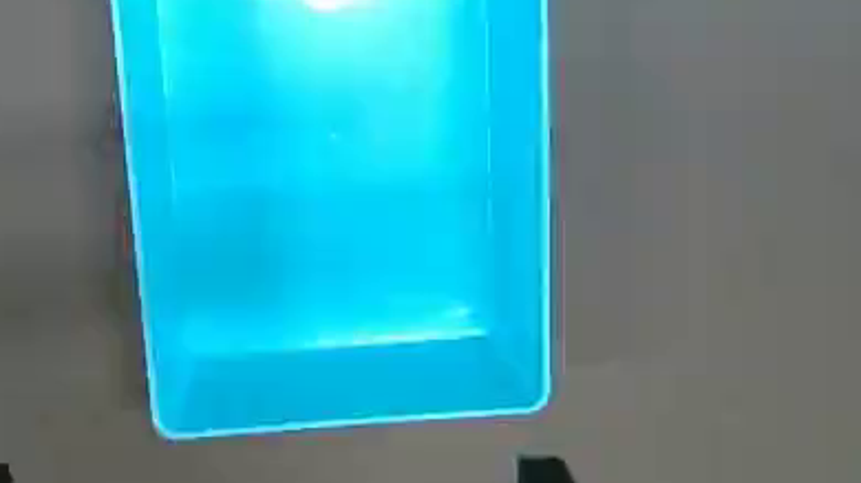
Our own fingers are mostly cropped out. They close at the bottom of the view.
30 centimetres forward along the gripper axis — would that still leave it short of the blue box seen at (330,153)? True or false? True
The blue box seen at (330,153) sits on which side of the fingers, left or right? Right
